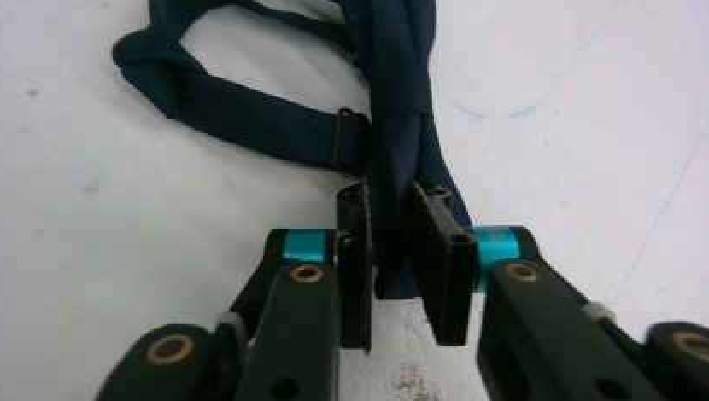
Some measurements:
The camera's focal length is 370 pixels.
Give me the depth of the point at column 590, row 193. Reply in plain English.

Its depth is about 6.0in.

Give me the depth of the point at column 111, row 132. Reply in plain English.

Its depth is about 4.2in.

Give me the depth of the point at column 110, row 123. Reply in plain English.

Its depth is about 4.2in.

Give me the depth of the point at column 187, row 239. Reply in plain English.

Its depth is about 4.2in.

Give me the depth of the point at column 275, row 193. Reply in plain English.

Its depth is about 4.6in.

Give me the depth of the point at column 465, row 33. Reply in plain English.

Its depth is about 6.0in.

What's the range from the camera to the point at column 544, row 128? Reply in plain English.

Approximately 6.0in.

